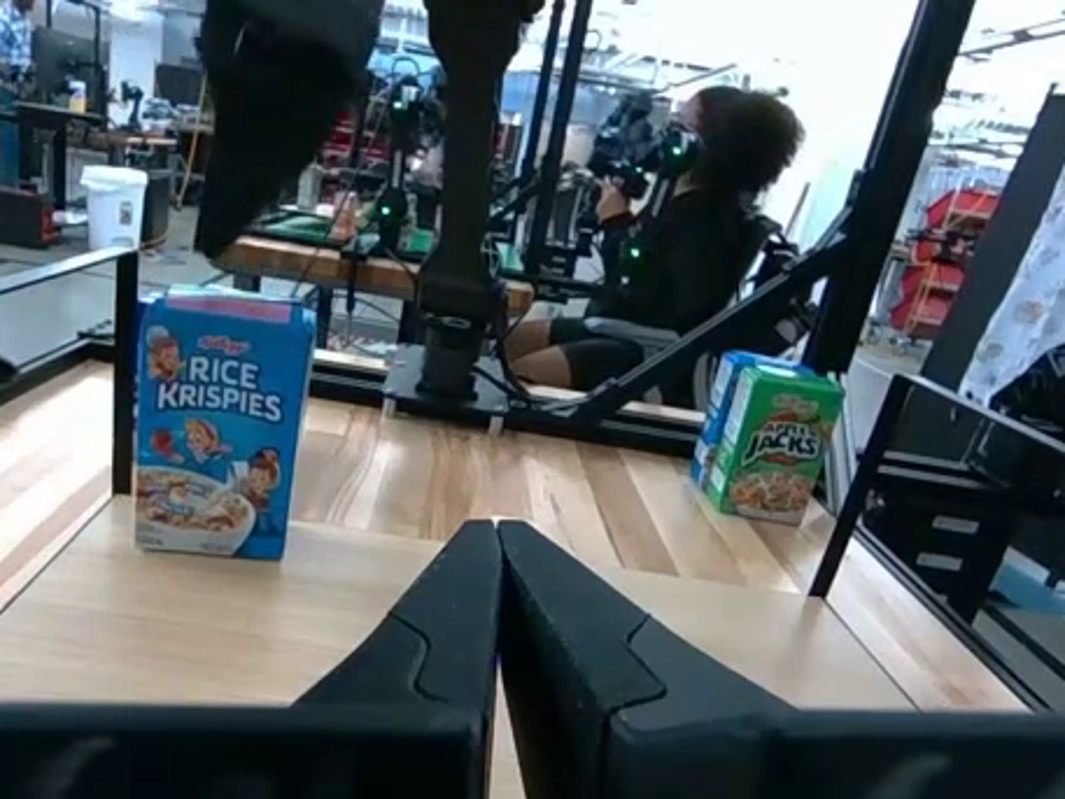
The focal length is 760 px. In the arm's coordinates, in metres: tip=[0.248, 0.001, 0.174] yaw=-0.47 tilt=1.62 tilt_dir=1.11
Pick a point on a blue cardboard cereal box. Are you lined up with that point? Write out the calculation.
Blue cardboard cereal box: at (224, 338)
Where the gripper would land if lowered vertically: below the picture
Offset right in the picture ≈ -0.101 m
Offset up in the picture ≈ 0.232 m
Picture right, in the arm's axes = (cos(yaw), sin(yaw)) = (cos(-0.47), sin(-0.47)) = (0.892, -0.453)
Picture up, in the arm's axes = (-sin(yaw), cos(yaw)) = (0.453, 0.892)
Move = offset right × picture right + offset up × picture up = -0.101 × (0.892, -0.453) + 0.232 × (0.453, 0.892) = (0.015, 0.253) m
New position = tip + move = (0.248, 0.001) + (0.015, 0.253) = (0.263, 0.254) m
Distance to move = √(0.015² + 0.253²) = 0.253 m
Lined up (within 0.02 m)? 0.253 ≥ 0.02, so no
